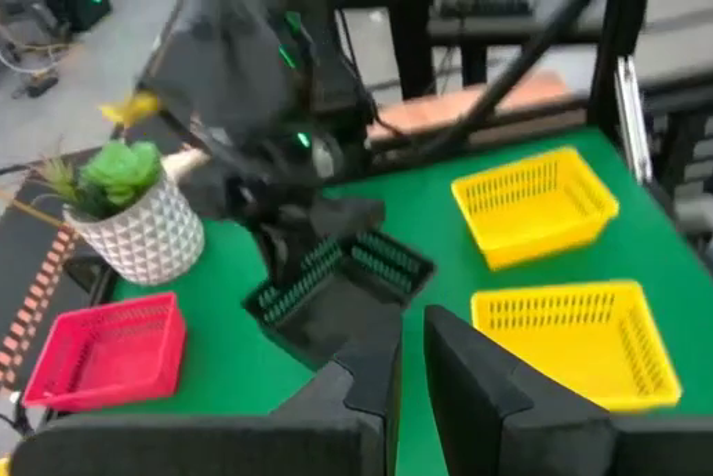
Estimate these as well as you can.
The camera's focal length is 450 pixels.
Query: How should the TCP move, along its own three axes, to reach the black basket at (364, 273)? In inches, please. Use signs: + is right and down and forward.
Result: (-0.7, 4.7, 12.7)
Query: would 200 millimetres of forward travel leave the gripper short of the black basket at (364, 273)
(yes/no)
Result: Yes.
